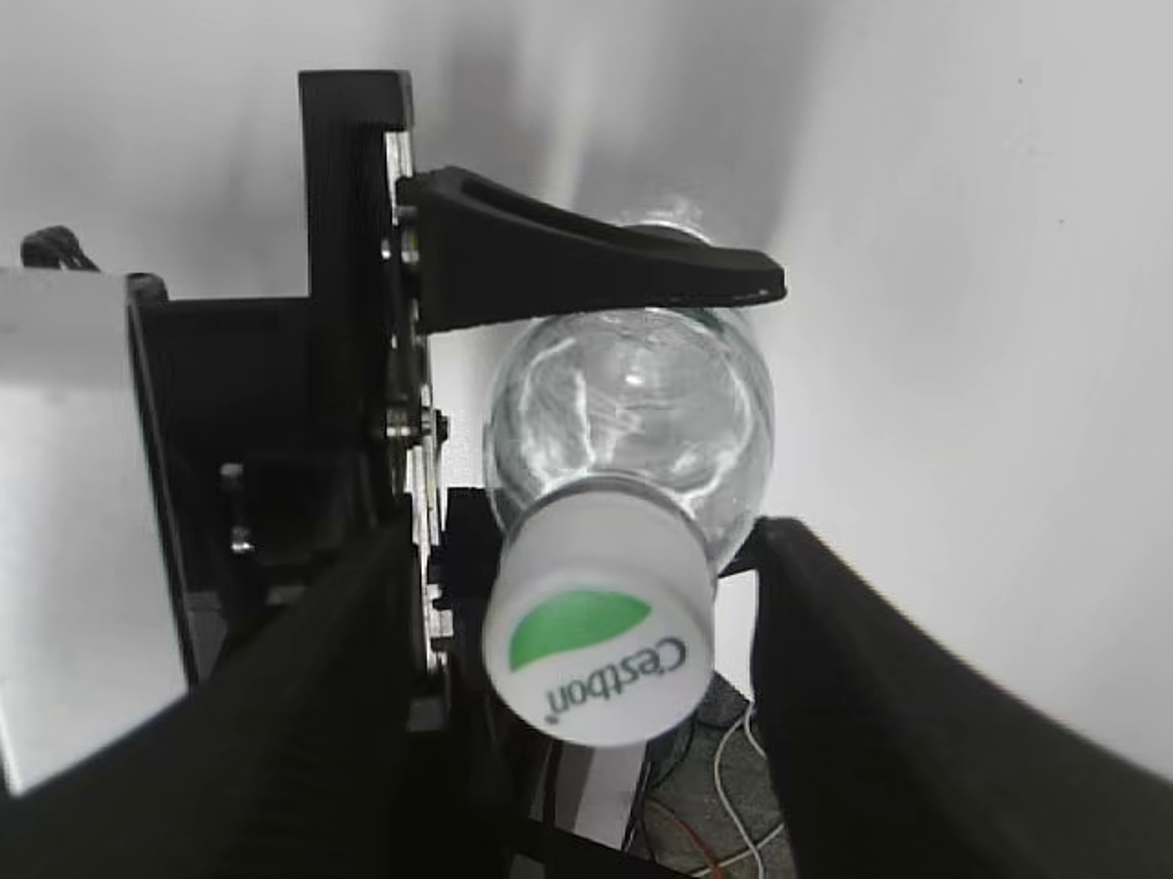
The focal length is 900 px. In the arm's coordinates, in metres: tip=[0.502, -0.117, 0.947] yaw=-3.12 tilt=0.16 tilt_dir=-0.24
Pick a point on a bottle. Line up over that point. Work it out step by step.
Bottle: pixel (629, 429)
Where the gripper would land: (582, 594)
Offset right in the image ~ 0.002 m
Offset up in the image ~ 0.006 m
Image right, in the arm's axes = (cos(yaw), sin(yaw)) = (cos(-3.12), sin(-3.12)) = (-1.000, -0.022)
Image up, in the arm's axes = (-sin(yaw), cos(yaw)) = (0.022, -1.000)
Move = offset right * image right + offset up * image up = 0.002 * (-1.000, -0.022) + 0.006 * (0.022, -1.000) = (-0.002, -0.006) m
Goal = tip + move = (0.502, -0.117) + (-0.002, -0.006) = (0.500, -0.123) m
Length of the move = sqrt((-0.002)**2 + (-0.006)**2) = 0.006 m
Lined up before moving (within 0.02 m)? 0.006 < 0.02, so yes
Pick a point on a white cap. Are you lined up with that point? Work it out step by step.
White cap: pixel (600, 608)
Where the gripper would land: (582, 594)
Offset right in the image ~ 0.003 m
Offset up in the image ~ 0.004 m
Image right, in the arm's axes = (cos(yaw), sin(yaw)) = (cos(-3.12), sin(-3.12)) = (-1.000, -0.022)
Image up, in the arm's axes = (-sin(yaw), cos(yaw)) = (0.022, -1.000)
Move = offset right * image right + offset up * image up = 0.003 * (-1.000, -0.022) + 0.004 * (0.022, -1.000) = (-0.003, -0.004) m
Goal = tip + move = (0.502, -0.117) + (-0.003, -0.004) = (0.499, -0.121) m
Length of the move = sqrt((-0.003)**2 + (-0.004)**2) = 0.005 m
Lined up (within 0.02 m)? 0.005 < 0.02, so yes
